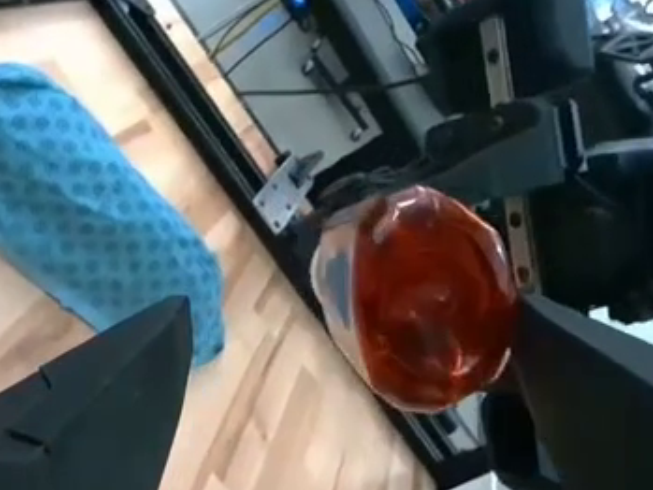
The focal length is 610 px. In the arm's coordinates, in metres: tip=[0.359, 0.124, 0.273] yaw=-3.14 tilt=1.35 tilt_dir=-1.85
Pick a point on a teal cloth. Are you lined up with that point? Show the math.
Teal cloth: at (55, 187)
Spot straight below the gripper: (357, 317)
Offset right in the image ≈ 0.017 m (measured parallel to the ground, though from here the point appears left of the landing spot)
Offset up in the image ≈ 0.243 m
Image right, in the arm's axes = (cos(yaw), sin(yaw)) = (cos(-3.14), sin(-3.14)) = (-1.000, -0.002)
Image up, in the arm's axes = (-sin(yaw), cos(yaw)) = (0.002, -1.000)
Move = offset right * image right + offset up * image up = 0.017 * (-1.000, -0.002) + 0.243 * (0.002, -1.000) = (-0.017, -0.243) m
Target = tip + move = (0.359, 0.124) + (-0.017, -0.243) = (0.342, -0.119) m
Length of the move = sqrt((-0.017)^2 + (-0.243)^2) = 0.244 m
Lined up (within 0.02 m)? 0.244 >= 0.02, so no
